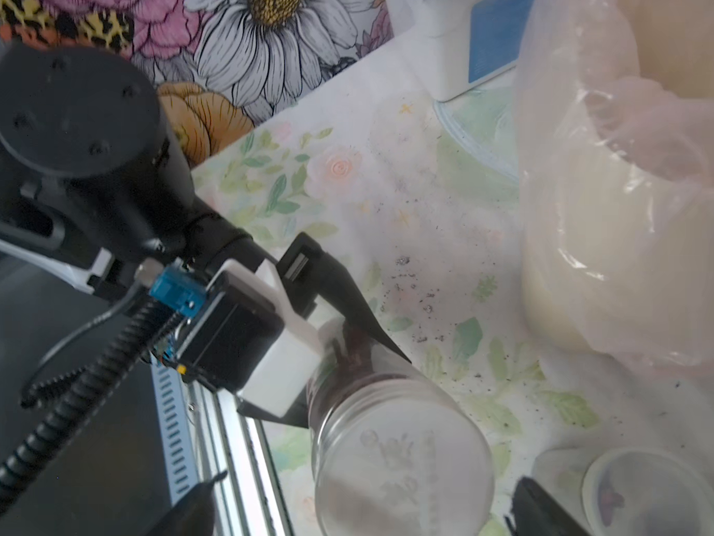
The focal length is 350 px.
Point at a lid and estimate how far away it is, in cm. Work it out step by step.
Pixel: (406, 470)
Endpoints: (318, 464), (492, 496)
Apparent span = √((492 − 318)² + (496 − 464)²) = 177 px
Real span ≈ 6.1 cm
Distance from the camera = focal length × real span / apparent span = 350 × 6.1 / 177 = 12.1 cm
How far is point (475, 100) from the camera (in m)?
0.501
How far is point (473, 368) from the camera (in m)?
0.379
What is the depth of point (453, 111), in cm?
50.3
